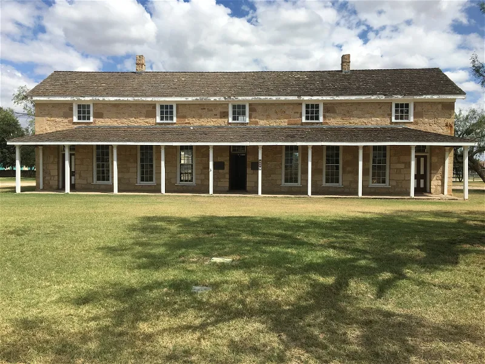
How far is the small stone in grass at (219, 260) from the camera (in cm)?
635.9
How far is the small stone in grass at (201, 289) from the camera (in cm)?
497.3
